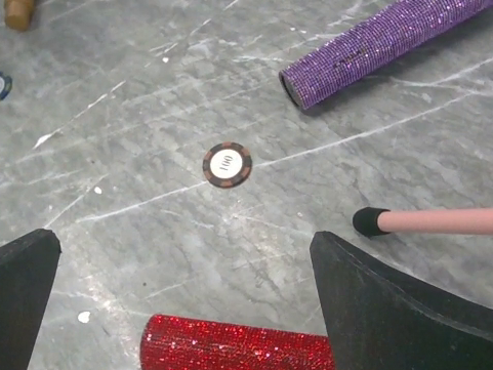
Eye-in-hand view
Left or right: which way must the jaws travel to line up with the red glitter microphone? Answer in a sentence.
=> With respect to the fingers, the red glitter microphone is located on the right.
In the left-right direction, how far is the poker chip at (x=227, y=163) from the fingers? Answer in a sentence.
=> The left/right displacement of the poker chip at (x=227, y=163) relative to the tool tip is 0.029 meters right.
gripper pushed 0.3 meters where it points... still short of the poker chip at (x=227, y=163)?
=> no
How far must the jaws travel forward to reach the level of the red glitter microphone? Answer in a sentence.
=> The forward distance from the fingertips along the approach axis to the red glitter microphone is 0.008 meters.
